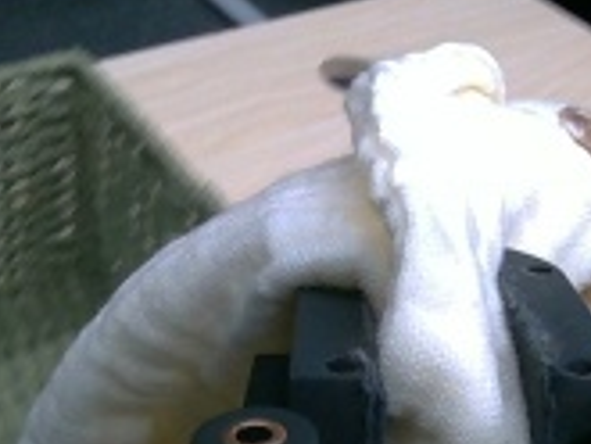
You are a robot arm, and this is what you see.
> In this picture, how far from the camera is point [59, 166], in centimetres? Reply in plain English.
Close to 34.0 centimetres.
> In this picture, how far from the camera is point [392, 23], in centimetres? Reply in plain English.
Close to 62.4 centimetres.
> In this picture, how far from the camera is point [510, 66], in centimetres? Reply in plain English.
Close to 59.9 centimetres.
